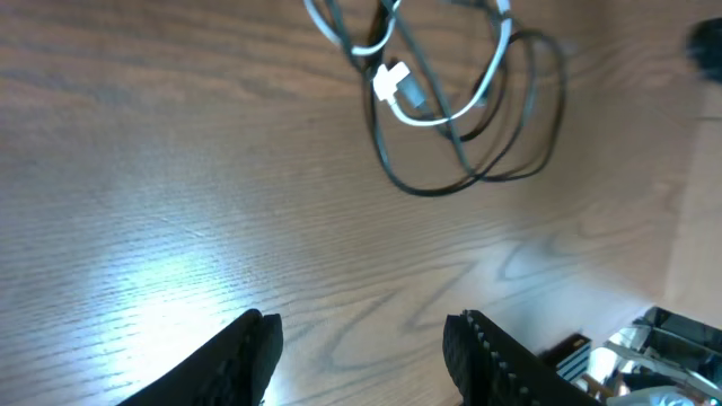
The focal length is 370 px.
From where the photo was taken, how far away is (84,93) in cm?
19.2

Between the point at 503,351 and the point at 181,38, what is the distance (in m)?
0.229

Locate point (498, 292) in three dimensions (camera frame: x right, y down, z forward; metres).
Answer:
(0.163, 0.108, 0.443)

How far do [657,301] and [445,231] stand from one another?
71.3 centimetres

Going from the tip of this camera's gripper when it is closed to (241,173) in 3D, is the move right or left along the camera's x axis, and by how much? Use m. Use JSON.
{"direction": "left", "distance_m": 0.081}

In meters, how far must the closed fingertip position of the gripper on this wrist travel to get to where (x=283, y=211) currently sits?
0.185

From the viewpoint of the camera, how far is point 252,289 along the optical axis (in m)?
0.268

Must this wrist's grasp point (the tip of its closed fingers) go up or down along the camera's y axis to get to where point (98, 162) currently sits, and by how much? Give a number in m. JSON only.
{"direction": "up", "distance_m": 0.056}

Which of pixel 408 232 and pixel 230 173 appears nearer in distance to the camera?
pixel 230 173

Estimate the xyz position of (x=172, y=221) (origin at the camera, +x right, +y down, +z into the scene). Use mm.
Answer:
(-120, 11, 229)

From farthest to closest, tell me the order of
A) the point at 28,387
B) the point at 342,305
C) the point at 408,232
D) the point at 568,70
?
the point at 568,70
the point at 408,232
the point at 342,305
the point at 28,387

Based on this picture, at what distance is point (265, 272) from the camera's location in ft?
0.889

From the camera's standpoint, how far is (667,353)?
8.813ft

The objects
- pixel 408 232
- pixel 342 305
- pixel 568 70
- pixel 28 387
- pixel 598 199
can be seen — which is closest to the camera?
pixel 28 387

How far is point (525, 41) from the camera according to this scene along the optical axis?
14.73 inches

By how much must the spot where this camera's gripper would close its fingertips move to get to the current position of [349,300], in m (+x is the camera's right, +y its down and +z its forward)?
(-0.012, 0.051, 0.225)

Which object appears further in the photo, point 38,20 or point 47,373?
point 47,373

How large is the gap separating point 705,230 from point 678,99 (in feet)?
0.930

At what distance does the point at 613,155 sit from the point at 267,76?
516 mm

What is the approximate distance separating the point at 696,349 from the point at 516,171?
320.4 cm

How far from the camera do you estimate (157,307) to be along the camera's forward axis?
23.5 cm

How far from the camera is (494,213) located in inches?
16.01

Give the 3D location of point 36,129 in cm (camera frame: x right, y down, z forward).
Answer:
(-16.7, -3.8, 18.5)

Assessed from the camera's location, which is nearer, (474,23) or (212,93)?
(212,93)

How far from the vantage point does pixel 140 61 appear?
0.202 m

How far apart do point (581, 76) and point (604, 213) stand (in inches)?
8.98

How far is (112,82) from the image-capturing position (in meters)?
0.197
